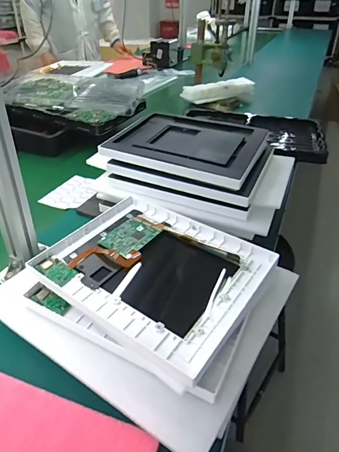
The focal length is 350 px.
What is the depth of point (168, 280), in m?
0.539
